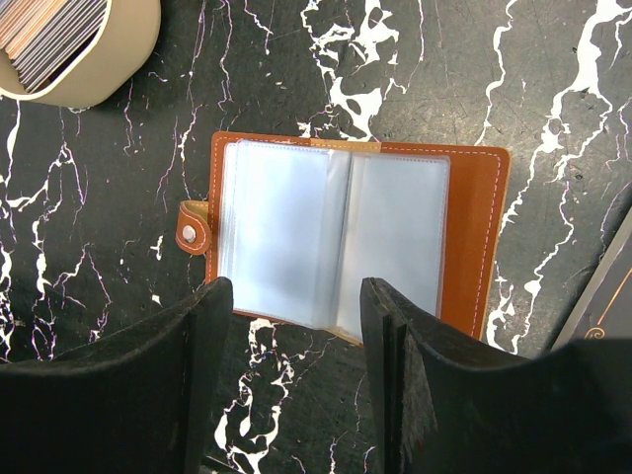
Which way is the dark book located at (599, 315) from the gripper, left or right?
right
